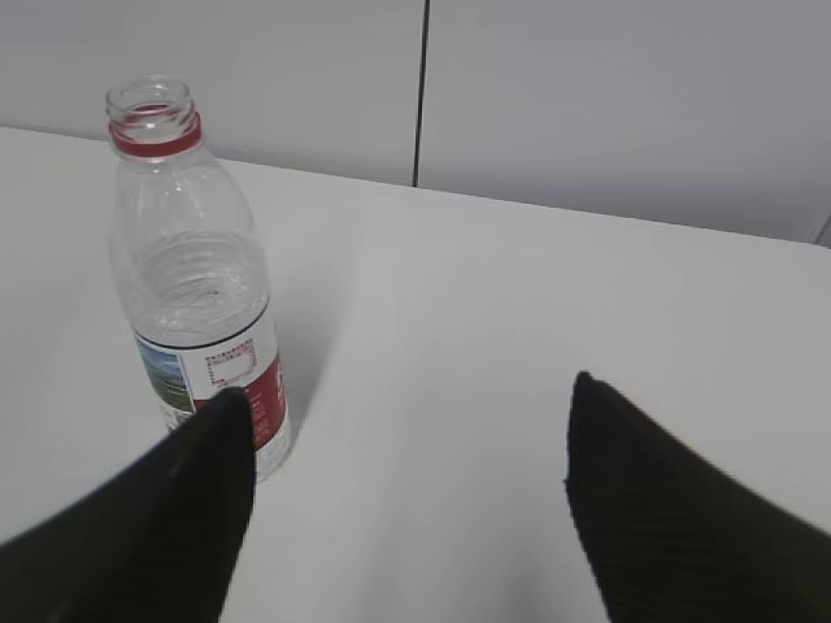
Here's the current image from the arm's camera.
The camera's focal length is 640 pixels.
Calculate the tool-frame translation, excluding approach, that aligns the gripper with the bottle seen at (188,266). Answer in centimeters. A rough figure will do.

Move the gripper 9cm to the left and 3cm down.

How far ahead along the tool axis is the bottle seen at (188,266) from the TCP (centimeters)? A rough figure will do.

Approx. 14cm.

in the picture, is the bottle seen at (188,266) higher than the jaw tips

Yes.

